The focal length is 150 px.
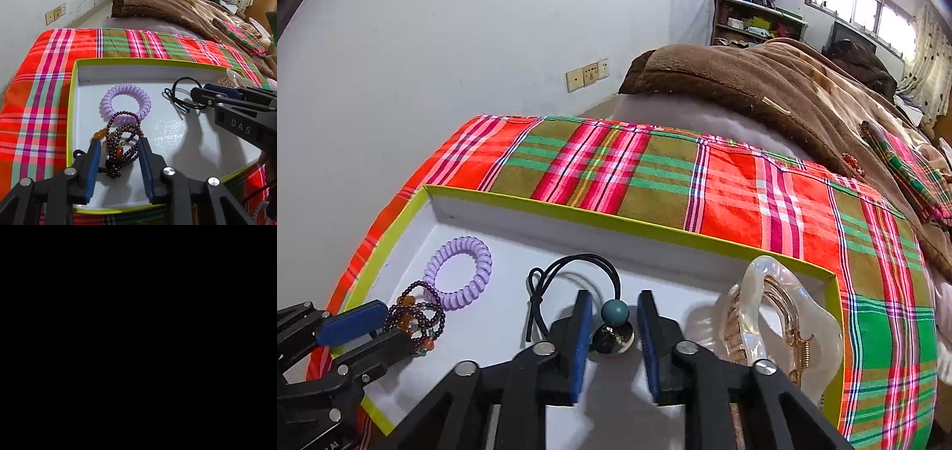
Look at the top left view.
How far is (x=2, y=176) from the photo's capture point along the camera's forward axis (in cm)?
9.0

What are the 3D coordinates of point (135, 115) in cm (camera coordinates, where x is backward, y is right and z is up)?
(-15.5, -0.3, -0.3)

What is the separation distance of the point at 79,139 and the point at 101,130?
0.023 m

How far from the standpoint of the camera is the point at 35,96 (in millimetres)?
148

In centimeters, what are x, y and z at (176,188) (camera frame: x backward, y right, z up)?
(-6.9, 2.1, -3.9)

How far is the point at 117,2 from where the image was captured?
0.361m

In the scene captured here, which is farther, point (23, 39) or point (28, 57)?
point (23, 39)

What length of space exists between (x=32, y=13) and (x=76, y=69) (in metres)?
0.843

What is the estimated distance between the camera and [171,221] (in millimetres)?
50

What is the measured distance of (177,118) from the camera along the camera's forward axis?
176 millimetres

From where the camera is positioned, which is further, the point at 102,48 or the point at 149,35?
the point at 149,35

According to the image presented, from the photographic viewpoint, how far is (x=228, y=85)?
205 millimetres

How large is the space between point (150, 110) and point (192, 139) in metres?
0.059

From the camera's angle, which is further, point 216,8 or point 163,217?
point 216,8

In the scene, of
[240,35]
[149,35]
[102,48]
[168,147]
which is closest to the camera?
[168,147]

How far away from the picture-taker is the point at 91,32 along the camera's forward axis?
9.31 inches

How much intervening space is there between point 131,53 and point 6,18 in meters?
0.720

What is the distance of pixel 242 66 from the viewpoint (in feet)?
1.047

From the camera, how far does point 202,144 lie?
164 mm

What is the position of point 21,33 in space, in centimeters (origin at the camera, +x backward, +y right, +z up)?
(-55.1, -62.5, 42.7)

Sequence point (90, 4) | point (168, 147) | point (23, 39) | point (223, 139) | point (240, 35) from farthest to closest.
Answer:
point (90, 4), point (240, 35), point (23, 39), point (223, 139), point (168, 147)

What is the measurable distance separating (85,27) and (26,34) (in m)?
0.695

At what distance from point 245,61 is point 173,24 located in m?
0.241
